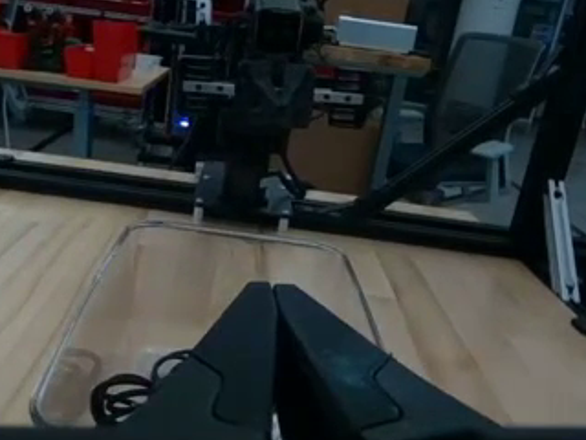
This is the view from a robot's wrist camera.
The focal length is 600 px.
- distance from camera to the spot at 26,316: 463 mm
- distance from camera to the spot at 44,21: 2127 mm
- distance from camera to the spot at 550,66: 744 mm
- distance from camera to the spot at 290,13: 550 mm
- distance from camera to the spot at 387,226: 787 mm
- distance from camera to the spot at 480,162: 2725 mm
